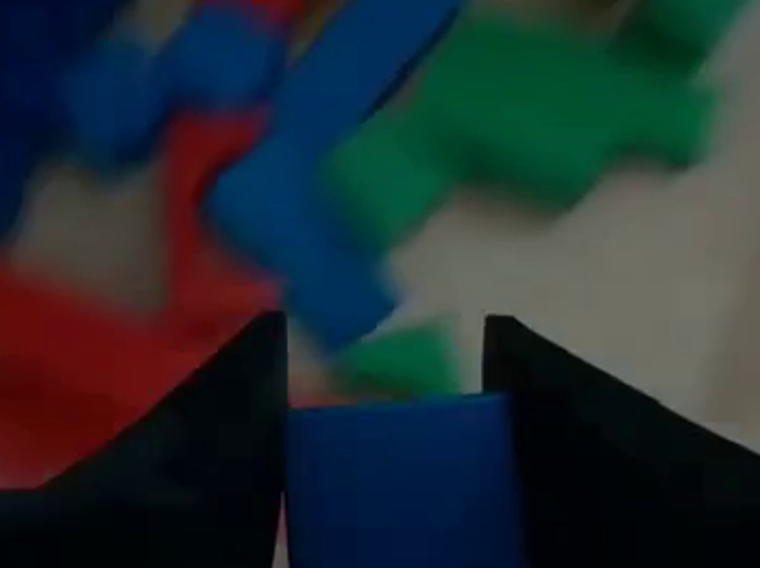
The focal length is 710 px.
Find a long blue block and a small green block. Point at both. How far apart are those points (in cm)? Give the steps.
Long blue block: at (266, 207), depth ≈ 20.1 cm
Small green block: at (397, 364), depth ≈ 18.2 cm
Difference in the image plane ≈ 5.4 cm
Depth difference = 20.1 - 18.2 = 1.9 cm
Total distance = √(difference in the image plane² + depth difference²) = √(5.4² + 1.9²) = 5.7 cm
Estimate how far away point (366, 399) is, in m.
0.184
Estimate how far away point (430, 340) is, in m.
0.184
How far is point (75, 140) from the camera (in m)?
0.207
